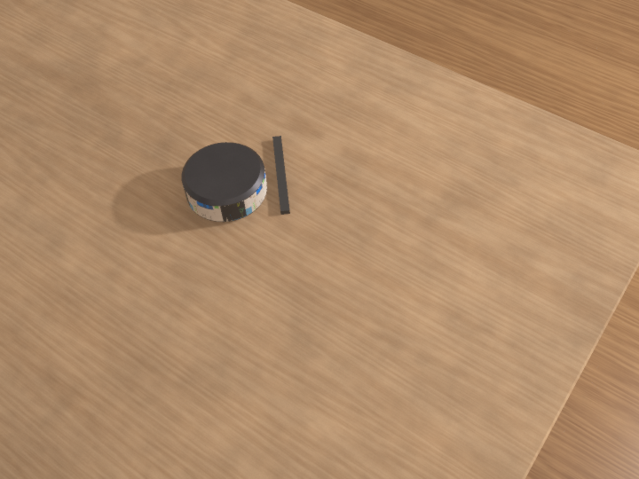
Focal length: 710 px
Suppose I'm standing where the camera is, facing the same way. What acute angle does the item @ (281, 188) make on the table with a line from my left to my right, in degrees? 83
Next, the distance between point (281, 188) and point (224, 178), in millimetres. 63
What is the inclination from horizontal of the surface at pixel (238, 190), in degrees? 1
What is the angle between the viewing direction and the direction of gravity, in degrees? 35
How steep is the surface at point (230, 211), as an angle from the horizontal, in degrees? 90
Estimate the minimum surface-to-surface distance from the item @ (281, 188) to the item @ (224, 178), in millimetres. 11
